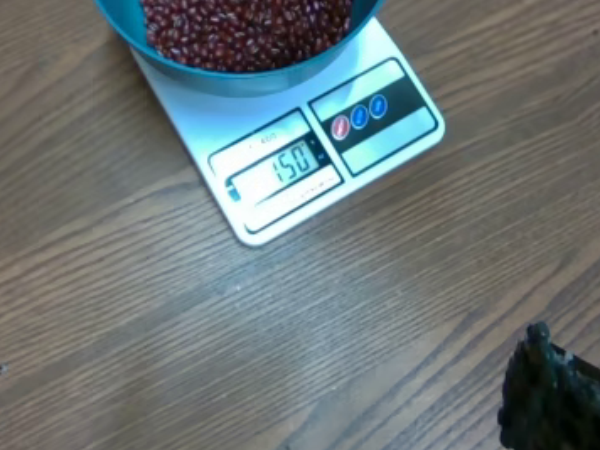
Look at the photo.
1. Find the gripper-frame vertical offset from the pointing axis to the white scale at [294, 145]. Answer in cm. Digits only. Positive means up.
-6.5
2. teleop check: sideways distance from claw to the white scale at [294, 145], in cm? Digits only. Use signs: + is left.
-2.3
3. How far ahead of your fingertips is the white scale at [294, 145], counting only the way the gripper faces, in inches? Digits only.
9.6
